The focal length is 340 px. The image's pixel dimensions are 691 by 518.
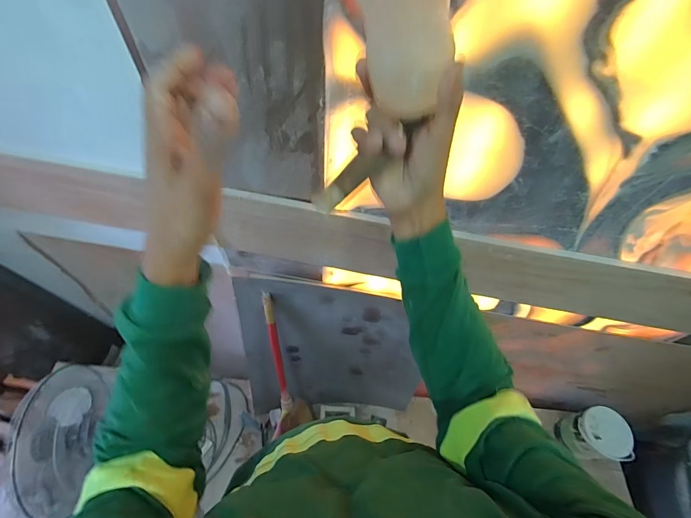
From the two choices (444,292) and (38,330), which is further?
(38,330)

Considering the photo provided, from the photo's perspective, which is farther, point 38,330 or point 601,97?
point 38,330

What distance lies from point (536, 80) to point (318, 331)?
0.94 meters

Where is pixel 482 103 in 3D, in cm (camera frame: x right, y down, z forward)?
(19.4, -22.0, 48.6)

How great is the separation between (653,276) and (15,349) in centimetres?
224.2

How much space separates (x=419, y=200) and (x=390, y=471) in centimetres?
27.0

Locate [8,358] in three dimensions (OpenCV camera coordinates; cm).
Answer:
(-144.5, 42.8, 146.8)

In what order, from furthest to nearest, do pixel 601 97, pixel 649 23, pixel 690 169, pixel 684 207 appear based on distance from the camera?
1. pixel 684 207
2. pixel 690 169
3. pixel 601 97
4. pixel 649 23

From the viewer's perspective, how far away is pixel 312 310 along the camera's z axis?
109.8 centimetres

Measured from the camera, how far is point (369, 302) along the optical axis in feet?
3.40

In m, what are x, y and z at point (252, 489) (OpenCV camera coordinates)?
(-0.087, 0.216, 0.325)

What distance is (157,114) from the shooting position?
26.2cm

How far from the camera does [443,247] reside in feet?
1.24

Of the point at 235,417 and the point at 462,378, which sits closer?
the point at 462,378

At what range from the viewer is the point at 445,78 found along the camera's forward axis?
298 mm

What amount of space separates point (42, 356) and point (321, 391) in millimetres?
1276

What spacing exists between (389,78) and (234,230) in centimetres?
61.6

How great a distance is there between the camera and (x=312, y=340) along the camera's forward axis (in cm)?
121.7

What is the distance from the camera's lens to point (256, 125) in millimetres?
589

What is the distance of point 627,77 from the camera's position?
43.5cm

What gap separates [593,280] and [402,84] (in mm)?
755

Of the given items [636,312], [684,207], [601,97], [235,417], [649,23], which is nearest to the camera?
[649,23]

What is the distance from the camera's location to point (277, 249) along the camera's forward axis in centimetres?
91.3
